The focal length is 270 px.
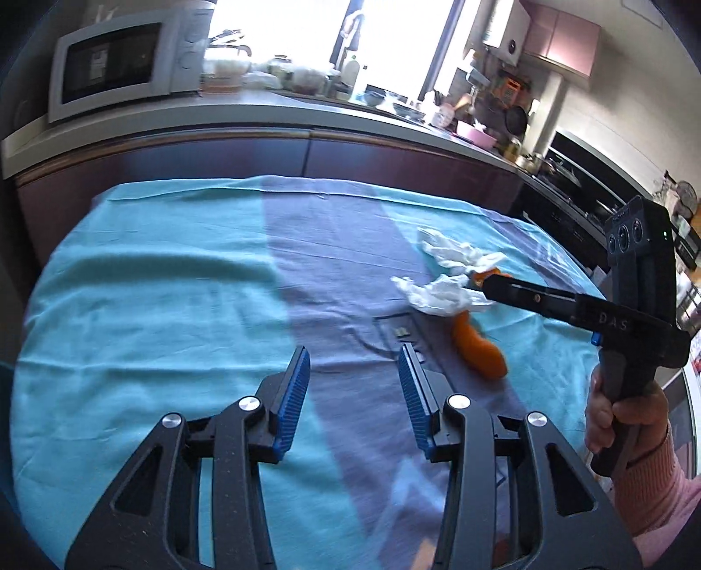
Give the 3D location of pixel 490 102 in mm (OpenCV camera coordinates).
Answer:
(1026, -1346, 1477)

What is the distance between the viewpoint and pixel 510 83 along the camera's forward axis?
1.344 m

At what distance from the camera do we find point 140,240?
0.642 ft

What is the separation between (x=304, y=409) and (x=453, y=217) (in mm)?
401

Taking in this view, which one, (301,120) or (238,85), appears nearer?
(301,120)

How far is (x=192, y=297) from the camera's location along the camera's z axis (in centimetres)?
17.6

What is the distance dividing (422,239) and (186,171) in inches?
18.81

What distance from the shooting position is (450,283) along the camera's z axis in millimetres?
228

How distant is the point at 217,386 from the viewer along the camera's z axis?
13.6 cm

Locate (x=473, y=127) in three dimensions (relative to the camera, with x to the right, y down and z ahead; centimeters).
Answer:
(65.9, -85.5, 119.0)

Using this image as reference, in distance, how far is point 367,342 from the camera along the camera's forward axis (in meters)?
0.196

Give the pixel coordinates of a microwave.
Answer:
(118, 66)

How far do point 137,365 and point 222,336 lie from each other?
0.211 ft

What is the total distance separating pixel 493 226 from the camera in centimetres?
46.9

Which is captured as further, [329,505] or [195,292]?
[195,292]

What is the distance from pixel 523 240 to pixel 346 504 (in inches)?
22.39

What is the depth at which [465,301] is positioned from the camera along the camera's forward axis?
21.9 centimetres
